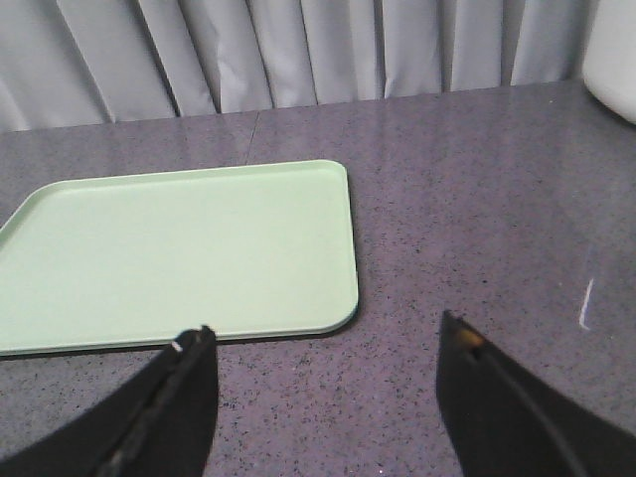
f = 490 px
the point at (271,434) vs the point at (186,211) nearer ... point at (271,434)
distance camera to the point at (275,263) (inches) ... 18.0
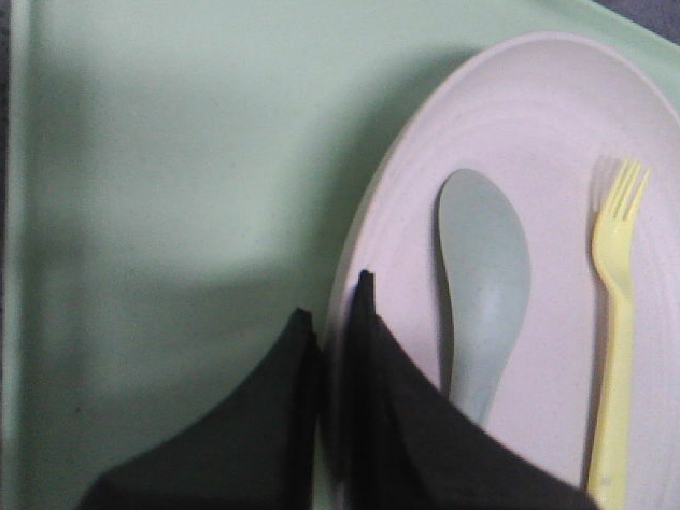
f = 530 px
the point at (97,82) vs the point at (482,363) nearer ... point at (97,82)
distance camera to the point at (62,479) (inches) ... 4.4
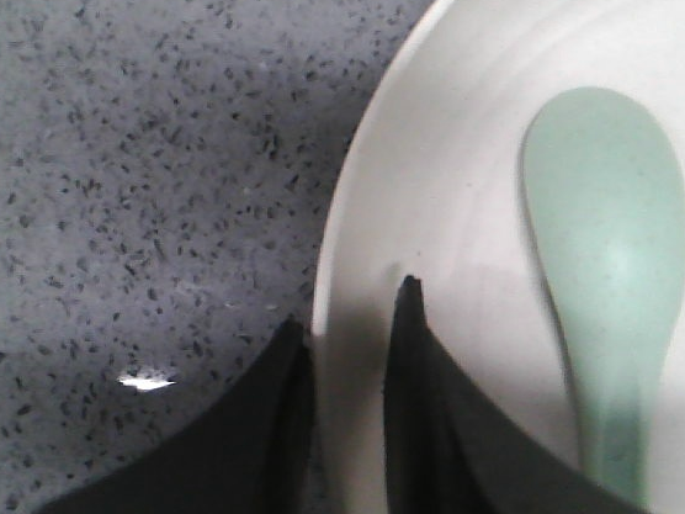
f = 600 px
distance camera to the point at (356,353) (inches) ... 5.1
